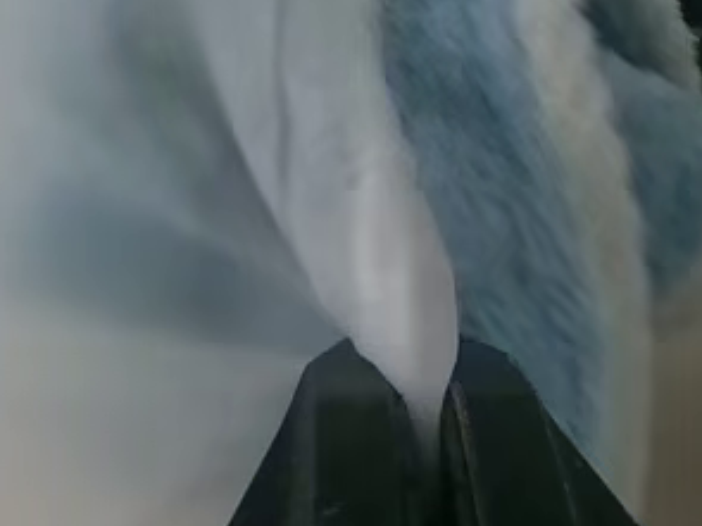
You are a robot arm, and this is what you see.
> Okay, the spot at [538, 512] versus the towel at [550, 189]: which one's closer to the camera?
the spot at [538, 512]
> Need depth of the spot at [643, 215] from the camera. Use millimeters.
105 mm
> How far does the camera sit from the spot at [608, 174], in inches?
4 in
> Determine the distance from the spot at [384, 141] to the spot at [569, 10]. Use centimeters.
3 cm
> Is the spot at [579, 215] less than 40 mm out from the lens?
no
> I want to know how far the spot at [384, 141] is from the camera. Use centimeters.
9 cm
